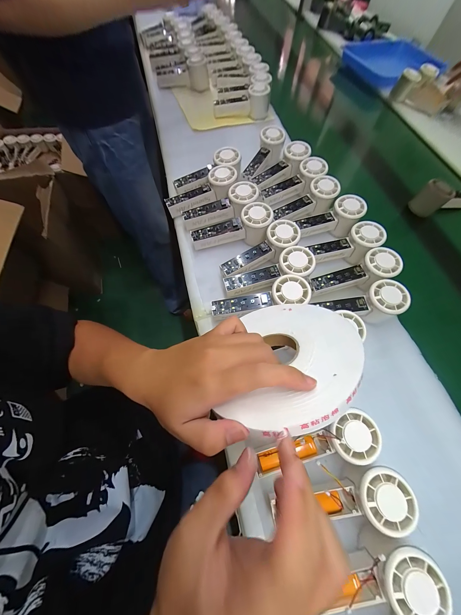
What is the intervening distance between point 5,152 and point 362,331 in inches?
65.01

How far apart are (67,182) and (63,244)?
27.2cm

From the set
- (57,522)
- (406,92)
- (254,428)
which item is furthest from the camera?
(406,92)

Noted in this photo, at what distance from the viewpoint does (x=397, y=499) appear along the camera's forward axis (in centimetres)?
23.0

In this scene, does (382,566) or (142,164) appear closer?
(382,566)

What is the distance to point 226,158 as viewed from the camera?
0.45 meters

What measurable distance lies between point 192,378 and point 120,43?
0.66 meters

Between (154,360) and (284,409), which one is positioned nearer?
(284,409)

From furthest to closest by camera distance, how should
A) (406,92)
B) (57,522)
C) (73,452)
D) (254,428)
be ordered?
1. (406,92)
2. (73,452)
3. (57,522)
4. (254,428)

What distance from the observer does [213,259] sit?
1.379 ft

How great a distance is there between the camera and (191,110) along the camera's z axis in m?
0.72

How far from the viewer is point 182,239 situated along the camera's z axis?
436 millimetres

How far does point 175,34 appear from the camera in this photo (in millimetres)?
710

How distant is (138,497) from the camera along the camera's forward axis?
355 mm

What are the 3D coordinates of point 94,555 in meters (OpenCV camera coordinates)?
(-0.154, 0.281, 0.248)

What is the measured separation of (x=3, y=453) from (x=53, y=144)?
4.669ft

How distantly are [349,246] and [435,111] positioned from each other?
0.76 meters

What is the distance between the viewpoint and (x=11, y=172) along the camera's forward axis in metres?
0.93

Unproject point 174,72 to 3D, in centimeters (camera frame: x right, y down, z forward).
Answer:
(-16.6, -68.8, 64.2)

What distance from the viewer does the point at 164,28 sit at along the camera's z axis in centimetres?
77.5

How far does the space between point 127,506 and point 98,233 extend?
1260mm

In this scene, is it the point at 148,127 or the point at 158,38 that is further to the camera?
the point at 158,38

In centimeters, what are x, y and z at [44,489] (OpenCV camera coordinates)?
(-19.8, 19.3, 23.2)
